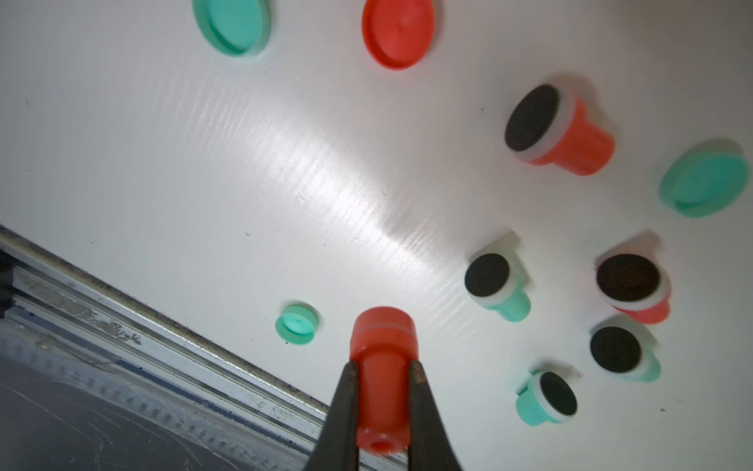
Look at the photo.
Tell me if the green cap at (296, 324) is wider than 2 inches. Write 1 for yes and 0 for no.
0
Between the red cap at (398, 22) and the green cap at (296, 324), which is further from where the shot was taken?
the green cap
